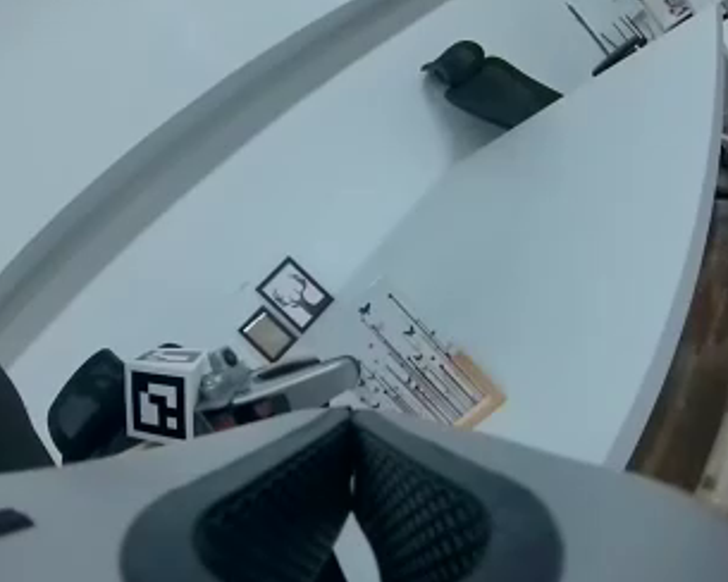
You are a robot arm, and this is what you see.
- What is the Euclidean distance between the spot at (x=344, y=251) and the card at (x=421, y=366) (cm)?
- It comes to 86.9 centimetres.
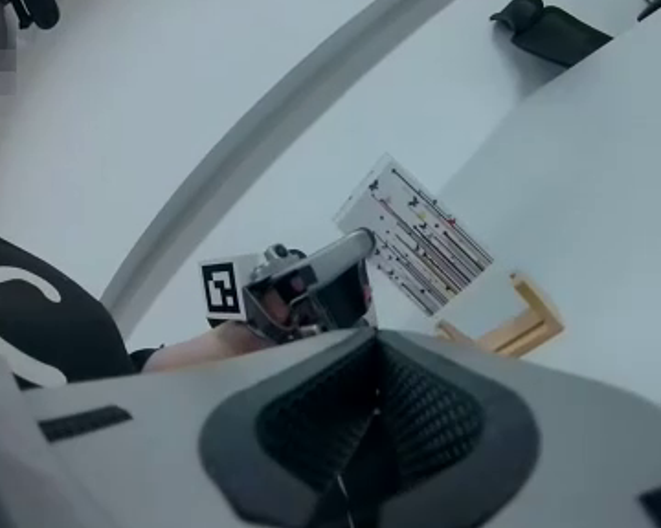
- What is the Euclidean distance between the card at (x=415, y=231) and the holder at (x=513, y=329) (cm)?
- It comes to 11.9 centimetres.
